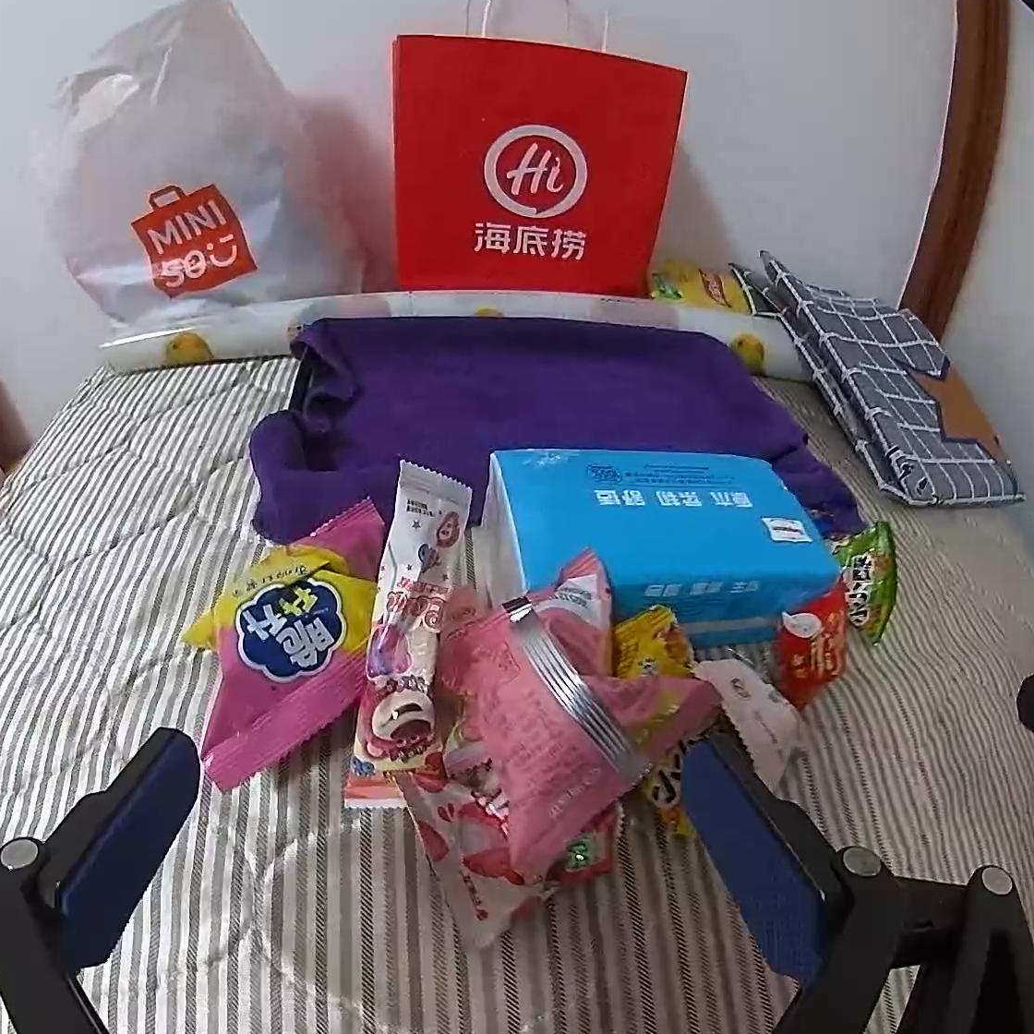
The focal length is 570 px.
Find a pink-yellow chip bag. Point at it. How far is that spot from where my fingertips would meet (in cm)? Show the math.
Where the fingertips would meet: pixel (441, 719), depth ~ 13.1 cm
Pink-yellow chip bag: pixel (288, 630), depth ~ 18.4 cm
Ahead = object depth - fingertip depth = 18.4 - 13.1 = 5.3 cm
Right of the fingertips ~ -5.1 cm
Down from the fingertips ~ -1.5 cm
Total distance = sqrt(ahead**2 + right**2 + down**2) = sqrt(5.3**2 + (-5.1)**2 + (-1.5)**2) = 7.5 cm
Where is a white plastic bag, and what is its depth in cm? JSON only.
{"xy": [186, 197], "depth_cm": 33.5}
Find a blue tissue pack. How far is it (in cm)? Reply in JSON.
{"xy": [698, 534], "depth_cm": 21.8}
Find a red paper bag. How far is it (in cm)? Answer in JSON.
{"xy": [534, 154], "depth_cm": 36.0}
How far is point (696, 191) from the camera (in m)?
0.465
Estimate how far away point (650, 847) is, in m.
0.187
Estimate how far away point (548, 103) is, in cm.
32.3
